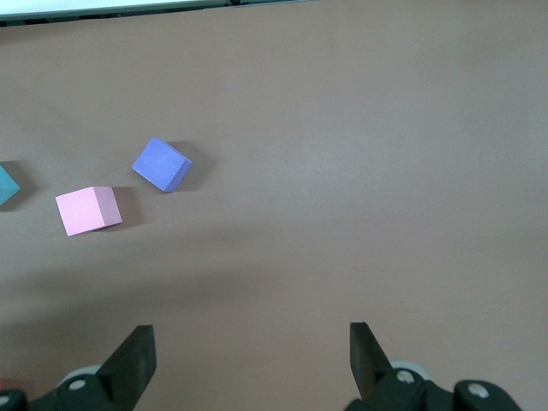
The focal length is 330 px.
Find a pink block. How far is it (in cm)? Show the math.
Pixel: (87, 211)
Edges: (83, 189), (94, 230)
Size in pixels = √((94 − 83)² + (230 − 189)²) = 42 px
Physical size ≈ 6.2 cm
Depth = focal length × physical size / size in pixels = 330 × 6.2 / 42 = 48.7 cm
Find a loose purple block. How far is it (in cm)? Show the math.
Pixel: (163, 164)
Edges: (150, 182), (174, 148)
Size in pixels = √((174 − 150)² + (182 − 148)²) = 42 px
Physical size ≈ 6.1 cm
Depth = focal length × physical size / size in pixels = 330 × 6.1 / 42 = 47.9 cm
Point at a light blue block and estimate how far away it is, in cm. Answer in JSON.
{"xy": [8, 184], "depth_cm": 52.3}
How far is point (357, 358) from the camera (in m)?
0.14
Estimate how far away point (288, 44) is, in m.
0.54
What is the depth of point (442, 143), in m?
0.56
